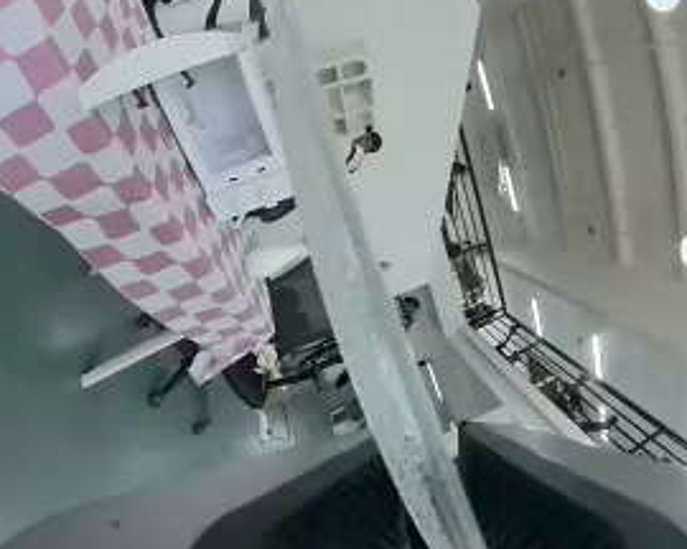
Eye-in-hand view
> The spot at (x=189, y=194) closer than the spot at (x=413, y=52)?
yes
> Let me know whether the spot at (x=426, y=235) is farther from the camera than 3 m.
yes
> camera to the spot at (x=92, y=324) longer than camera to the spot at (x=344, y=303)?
yes
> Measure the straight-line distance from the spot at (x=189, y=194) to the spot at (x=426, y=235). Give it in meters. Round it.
They're about 4.1 m apart.
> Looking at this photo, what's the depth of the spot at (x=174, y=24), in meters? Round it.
2.6 m.
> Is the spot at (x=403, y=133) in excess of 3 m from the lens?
yes
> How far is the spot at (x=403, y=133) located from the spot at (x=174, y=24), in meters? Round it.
Roughly 2.5 m.
